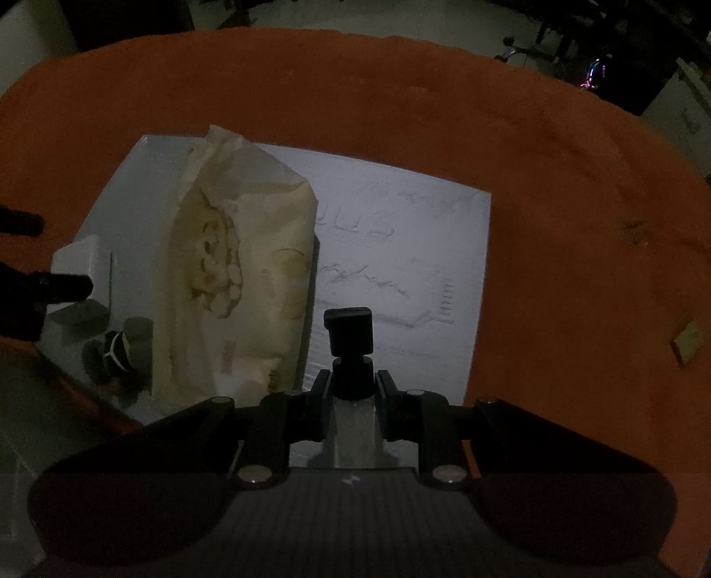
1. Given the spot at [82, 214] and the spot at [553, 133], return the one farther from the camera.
the spot at [553, 133]
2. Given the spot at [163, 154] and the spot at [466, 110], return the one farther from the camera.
the spot at [466, 110]
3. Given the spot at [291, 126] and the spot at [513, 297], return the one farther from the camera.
the spot at [291, 126]
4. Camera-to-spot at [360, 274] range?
approximately 23.1 centimetres
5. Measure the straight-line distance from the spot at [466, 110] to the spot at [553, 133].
approximately 11.6 centimetres
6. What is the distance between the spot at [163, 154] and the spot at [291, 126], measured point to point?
approximately 13.8 centimetres
